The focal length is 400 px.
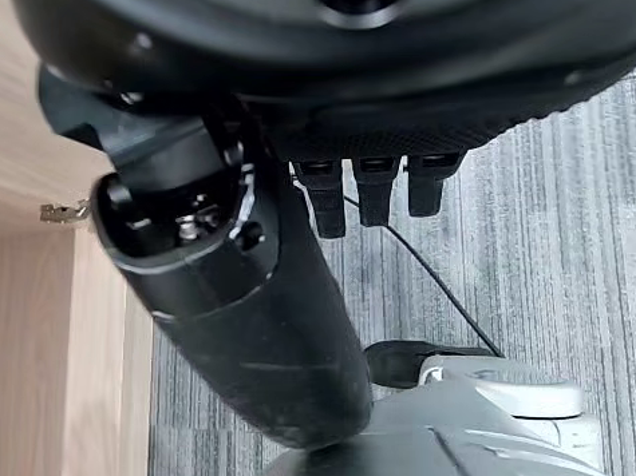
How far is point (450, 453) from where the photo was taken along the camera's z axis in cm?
12.0

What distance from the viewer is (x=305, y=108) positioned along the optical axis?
0.05 meters

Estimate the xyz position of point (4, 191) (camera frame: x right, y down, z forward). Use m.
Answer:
(-0.331, -0.048, 0.441)

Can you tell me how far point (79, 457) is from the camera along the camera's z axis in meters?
0.55

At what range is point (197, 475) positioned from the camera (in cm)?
57.3

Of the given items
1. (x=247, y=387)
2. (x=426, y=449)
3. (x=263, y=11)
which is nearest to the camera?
(x=263, y=11)

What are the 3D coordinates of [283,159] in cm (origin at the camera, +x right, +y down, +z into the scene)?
(-0.6, -1.4, 7.3)

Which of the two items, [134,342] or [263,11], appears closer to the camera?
[263,11]

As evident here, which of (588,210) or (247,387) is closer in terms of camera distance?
(247,387)

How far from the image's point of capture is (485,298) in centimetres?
53.9

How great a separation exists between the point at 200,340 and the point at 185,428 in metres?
0.62

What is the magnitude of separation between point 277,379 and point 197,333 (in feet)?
0.06

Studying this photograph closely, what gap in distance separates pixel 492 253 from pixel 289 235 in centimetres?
54.3

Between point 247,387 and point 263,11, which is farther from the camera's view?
point 247,387

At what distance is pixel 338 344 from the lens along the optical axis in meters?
0.08

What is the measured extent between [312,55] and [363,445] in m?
0.10

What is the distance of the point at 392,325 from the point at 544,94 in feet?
1.74

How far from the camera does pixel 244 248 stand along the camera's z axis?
0.06 m

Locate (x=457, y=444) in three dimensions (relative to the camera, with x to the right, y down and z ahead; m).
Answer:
(0.048, 0.071, 0.134)

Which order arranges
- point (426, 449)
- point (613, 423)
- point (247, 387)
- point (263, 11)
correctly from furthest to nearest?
1. point (613, 423)
2. point (426, 449)
3. point (247, 387)
4. point (263, 11)

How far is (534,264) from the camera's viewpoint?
21.05 inches

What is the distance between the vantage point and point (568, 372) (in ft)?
1.64
